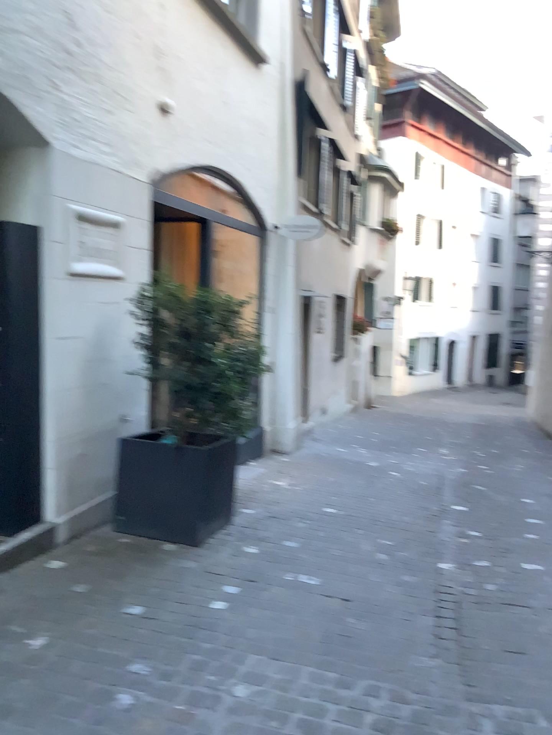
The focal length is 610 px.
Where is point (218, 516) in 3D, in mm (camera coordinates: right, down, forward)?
(-366, 1023, 3980)

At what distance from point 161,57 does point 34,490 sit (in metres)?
2.88

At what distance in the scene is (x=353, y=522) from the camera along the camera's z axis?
455 centimetres

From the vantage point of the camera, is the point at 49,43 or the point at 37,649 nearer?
the point at 37,649

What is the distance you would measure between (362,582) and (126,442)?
1681mm

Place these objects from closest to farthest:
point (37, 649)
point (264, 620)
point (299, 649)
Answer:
point (37, 649)
point (299, 649)
point (264, 620)

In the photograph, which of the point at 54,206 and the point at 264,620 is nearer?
the point at 264,620

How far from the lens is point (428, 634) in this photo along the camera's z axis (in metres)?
2.83

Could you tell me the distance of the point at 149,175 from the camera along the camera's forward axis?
13.8ft

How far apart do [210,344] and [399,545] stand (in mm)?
1838

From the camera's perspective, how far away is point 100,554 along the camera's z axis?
3.48 m

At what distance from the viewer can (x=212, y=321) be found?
3.93 metres

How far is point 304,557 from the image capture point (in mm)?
3729

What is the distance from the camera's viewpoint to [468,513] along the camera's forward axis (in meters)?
5.00

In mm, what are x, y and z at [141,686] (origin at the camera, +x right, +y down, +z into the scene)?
(-487, 1190, 2229)

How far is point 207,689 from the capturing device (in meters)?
2.25

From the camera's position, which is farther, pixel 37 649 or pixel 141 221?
pixel 141 221

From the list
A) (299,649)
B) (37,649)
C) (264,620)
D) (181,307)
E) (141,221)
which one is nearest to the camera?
(37,649)

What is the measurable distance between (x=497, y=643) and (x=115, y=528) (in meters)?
2.30

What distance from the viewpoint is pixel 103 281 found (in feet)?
12.7

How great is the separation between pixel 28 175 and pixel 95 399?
4.61 feet

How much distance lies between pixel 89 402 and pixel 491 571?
8.93 feet

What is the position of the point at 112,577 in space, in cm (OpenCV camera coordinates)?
(-84, 113, 317)
